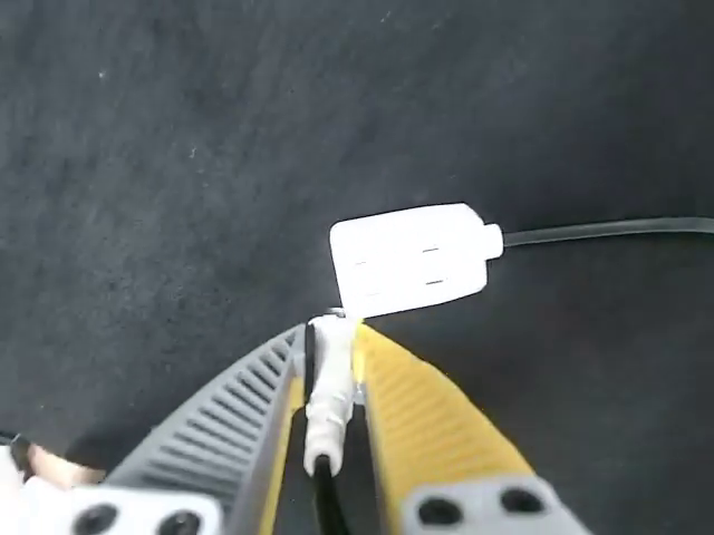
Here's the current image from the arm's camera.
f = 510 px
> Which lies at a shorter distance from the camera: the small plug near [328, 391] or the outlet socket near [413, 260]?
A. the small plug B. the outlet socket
A. the small plug
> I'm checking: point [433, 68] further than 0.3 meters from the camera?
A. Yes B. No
B. No
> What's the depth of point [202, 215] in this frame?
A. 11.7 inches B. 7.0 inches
B. 7.0 inches
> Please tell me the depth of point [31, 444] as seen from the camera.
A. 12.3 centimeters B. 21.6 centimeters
B. 21.6 centimeters
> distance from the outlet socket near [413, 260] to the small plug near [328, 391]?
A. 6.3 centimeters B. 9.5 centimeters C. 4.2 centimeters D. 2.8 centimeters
A. 6.3 centimeters
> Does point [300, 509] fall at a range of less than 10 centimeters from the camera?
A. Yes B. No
B. No
